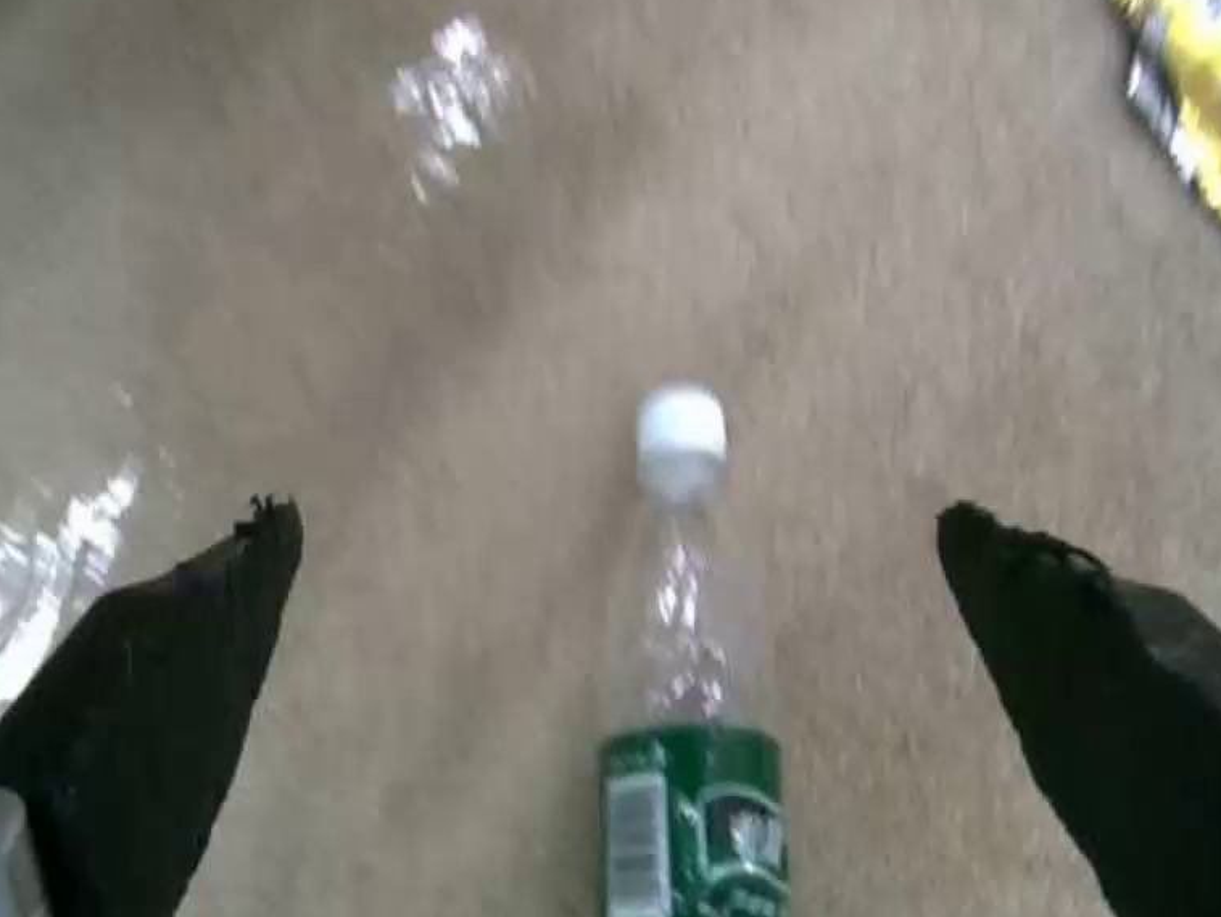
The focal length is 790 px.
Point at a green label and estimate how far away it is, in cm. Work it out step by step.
Position in the image: (696, 859)
Edge pixels: (603, 851), (787, 853)
Span in the image = sqrt((787 - 603)^2 + (853 - 851)^2) = 184 px
Real span ≈ 5.3 cm
Distance = focal length * real span / span in the image = 790 * 5.3 / 184 = 22.8 cm
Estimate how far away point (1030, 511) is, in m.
0.303
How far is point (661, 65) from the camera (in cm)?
33.1
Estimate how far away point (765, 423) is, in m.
0.304
